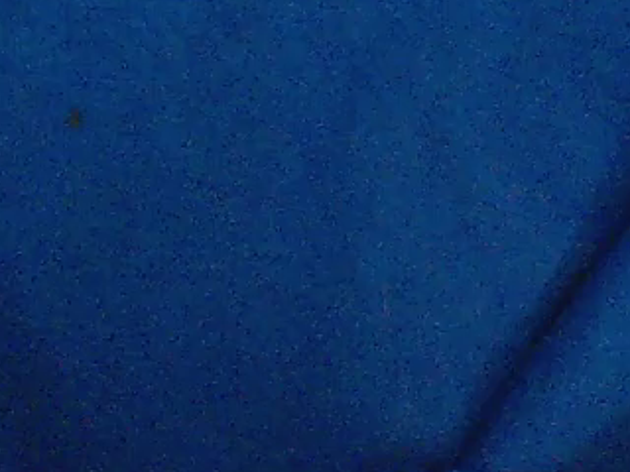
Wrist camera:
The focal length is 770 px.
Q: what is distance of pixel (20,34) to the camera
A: 8.3 centimetres
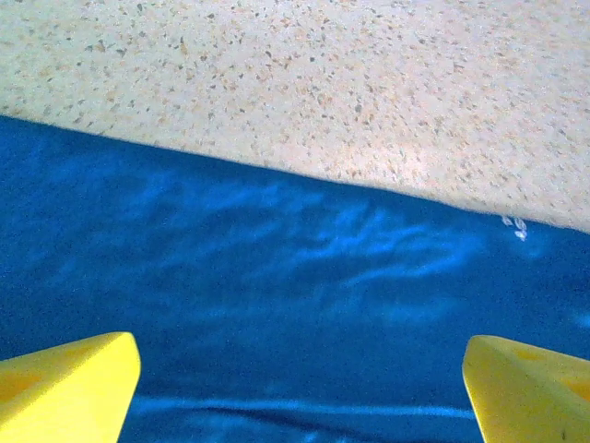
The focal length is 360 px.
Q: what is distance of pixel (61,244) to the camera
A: 17.5 centimetres
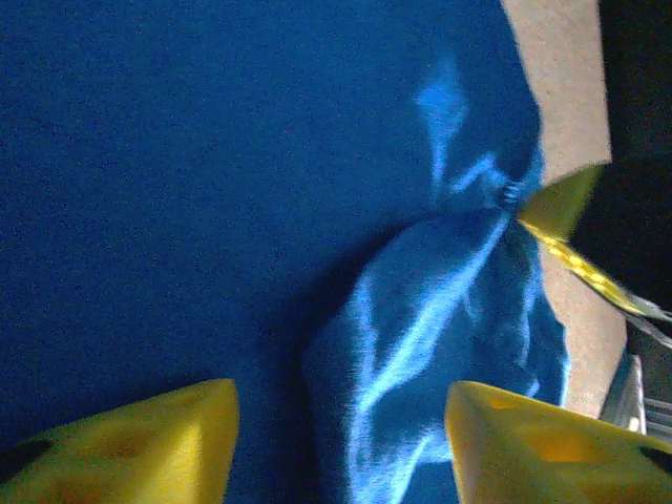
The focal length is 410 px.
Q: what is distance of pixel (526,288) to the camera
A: 20.6 centimetres
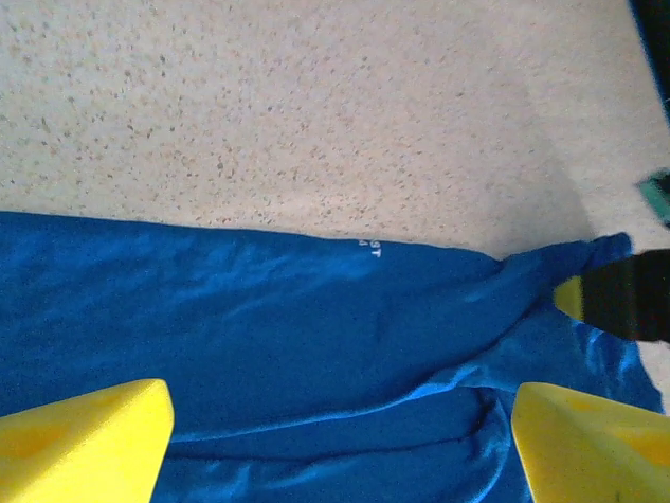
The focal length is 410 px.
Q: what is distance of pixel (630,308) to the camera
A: 27.6 centimetres
